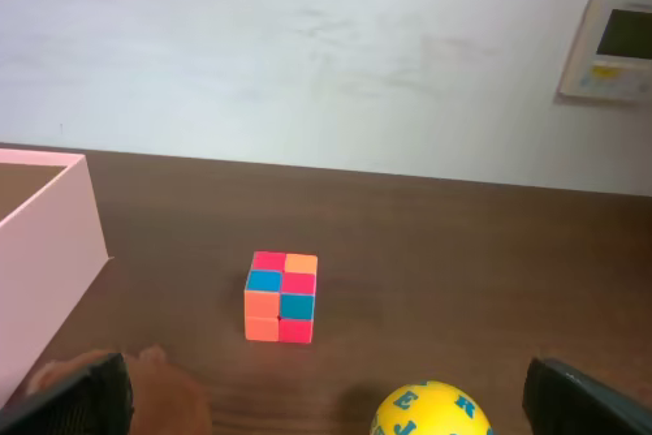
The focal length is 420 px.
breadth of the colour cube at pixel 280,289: 5.0 cm
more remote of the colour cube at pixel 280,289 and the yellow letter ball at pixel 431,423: The colour cube
